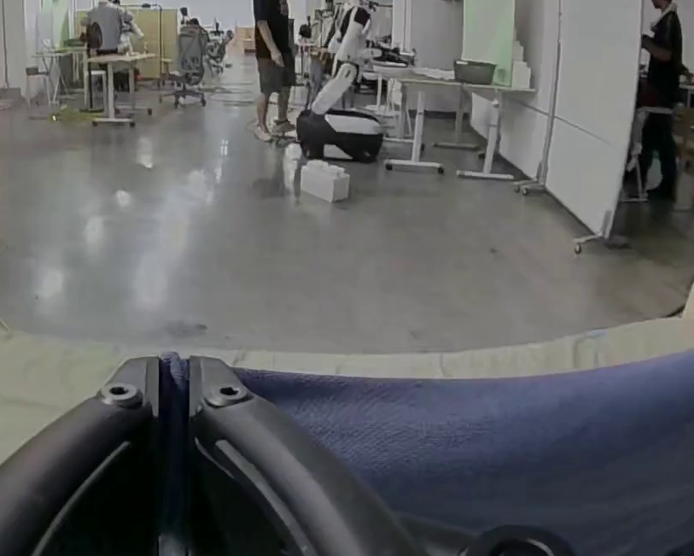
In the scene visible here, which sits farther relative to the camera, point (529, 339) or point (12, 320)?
point (529, 339)

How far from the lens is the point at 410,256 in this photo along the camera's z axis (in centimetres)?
250.3

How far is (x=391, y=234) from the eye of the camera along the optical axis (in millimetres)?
2737

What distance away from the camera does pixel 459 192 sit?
137.33 inches

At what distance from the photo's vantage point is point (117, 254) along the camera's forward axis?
7.036ft

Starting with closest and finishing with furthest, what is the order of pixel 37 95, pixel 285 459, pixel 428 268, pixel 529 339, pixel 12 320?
pixel 285 459 → pixel 12 320 → pixel 529 339 → pixel 428 268 → pixel 37 95

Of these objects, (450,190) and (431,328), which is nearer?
(431,328)

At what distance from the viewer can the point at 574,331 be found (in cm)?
197.8

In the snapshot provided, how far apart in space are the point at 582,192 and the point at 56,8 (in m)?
6.689

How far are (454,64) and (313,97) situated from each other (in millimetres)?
1303

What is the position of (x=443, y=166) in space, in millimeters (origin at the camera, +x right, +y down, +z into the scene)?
(820, -870, 3980)

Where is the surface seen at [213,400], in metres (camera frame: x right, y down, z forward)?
(-0.024, 0.024, 0.091)

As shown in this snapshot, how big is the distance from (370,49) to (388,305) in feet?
7.873

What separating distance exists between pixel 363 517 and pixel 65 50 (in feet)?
20.965

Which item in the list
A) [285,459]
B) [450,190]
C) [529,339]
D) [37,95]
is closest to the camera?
[285,459]

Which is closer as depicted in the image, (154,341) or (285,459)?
(285,459)

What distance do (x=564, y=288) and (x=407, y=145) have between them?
2361 millimetres

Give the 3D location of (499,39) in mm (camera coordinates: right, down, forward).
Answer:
(1320, -1738, 3506)

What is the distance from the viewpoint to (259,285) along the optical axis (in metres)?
2.102

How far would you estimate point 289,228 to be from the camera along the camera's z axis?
8.790ft

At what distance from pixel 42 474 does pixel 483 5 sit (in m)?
4.445

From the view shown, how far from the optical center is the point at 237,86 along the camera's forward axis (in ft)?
19.920

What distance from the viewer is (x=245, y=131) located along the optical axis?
4611mm
